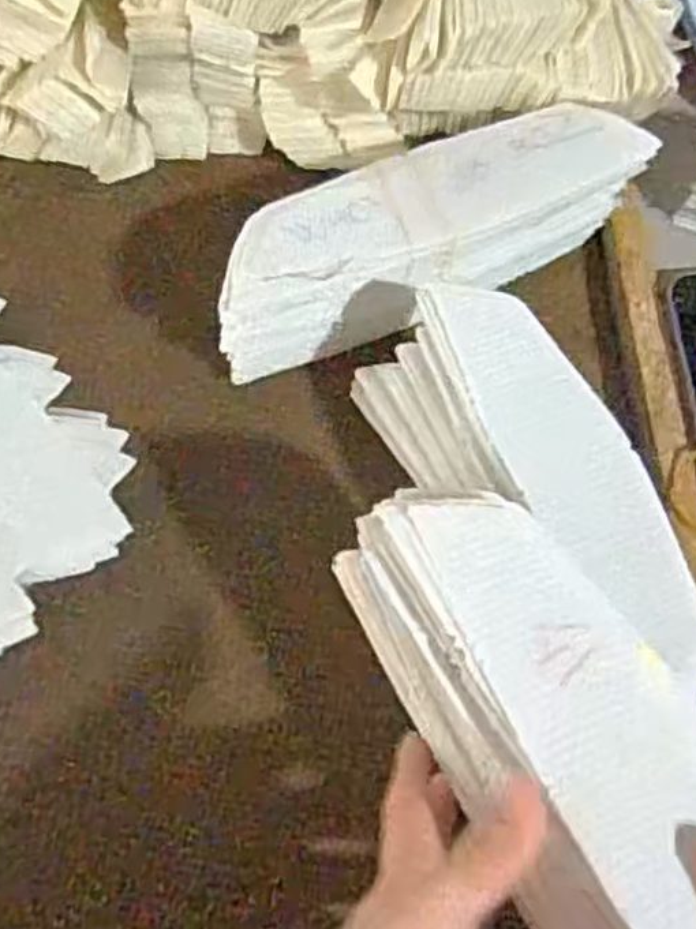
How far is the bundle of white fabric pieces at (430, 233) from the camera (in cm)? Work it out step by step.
Edge pixels: (218, 316), (660, 141)
Physical span: about 22.0 cm
Apparent span = sqrt((660 - 218)^2 + (316 - 141)^2) = 475 px
Focal length: about 980 px
Depth = focal length * physical span / apparent span = 980 * 22.0 / 475 = 45.4 cm
